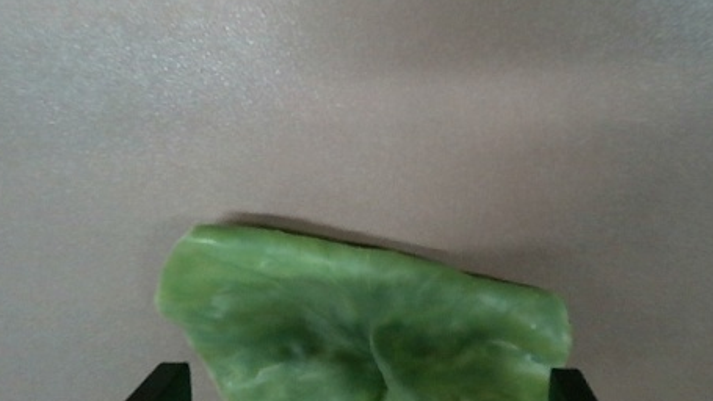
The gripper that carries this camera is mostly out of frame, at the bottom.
Q: How far does the hand need to go straight ahead to be even with the lettuce located at <375, 357>? [millimeters]
A: 16 mm
Q: what's the in-plane offset to the lettuce located at <375, 357> from the tool tip's line
[millimeters]
A: right by 0 mm, then up by 5 mm
